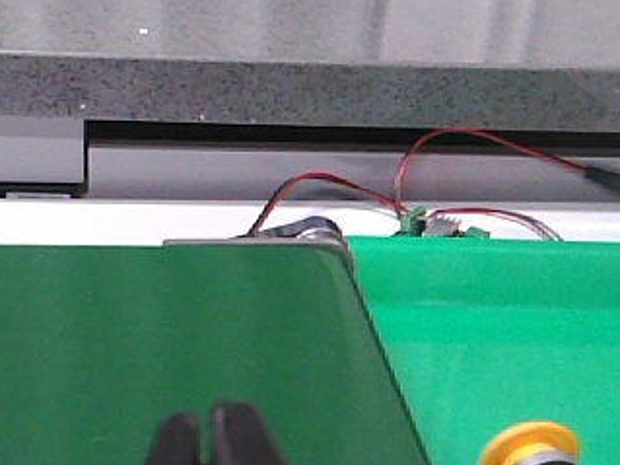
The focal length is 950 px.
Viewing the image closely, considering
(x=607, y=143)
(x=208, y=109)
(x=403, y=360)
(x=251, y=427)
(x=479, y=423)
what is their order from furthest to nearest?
(x=607, y=143) > (x=208, y=109) > (x=403, y=360) > (x=479, y=423) > (x=251, y=427)

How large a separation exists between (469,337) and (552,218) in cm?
15.7

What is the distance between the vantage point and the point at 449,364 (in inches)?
17.54

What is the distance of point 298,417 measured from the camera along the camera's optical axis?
0.298 meters

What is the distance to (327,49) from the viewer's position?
0.558m

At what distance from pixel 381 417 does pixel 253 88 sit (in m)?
0.276

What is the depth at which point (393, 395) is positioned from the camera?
1.030ft

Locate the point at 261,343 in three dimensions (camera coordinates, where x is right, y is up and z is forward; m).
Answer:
(-0.017, -0.038, 0.331)

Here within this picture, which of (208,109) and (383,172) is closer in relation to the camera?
(208,109)

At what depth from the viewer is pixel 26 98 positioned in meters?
0.516

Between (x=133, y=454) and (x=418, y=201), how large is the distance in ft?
1.176

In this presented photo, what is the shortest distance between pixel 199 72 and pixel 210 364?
24.9cm

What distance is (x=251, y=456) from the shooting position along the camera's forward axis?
98mm

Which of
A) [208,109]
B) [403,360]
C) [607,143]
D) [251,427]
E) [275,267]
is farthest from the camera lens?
[607,143]

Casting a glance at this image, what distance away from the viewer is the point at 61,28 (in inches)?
21.74

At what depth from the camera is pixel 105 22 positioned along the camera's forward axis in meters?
0.573

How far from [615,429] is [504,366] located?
5.3 cm

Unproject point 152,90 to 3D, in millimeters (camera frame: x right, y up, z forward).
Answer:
(-87, 79, 526)

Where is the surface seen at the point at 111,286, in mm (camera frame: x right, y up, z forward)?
(-74, -20, 352)

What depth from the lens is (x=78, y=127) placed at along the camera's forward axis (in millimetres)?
544

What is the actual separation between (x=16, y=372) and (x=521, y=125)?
364 millimetres

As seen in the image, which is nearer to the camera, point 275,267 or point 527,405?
point 275,267
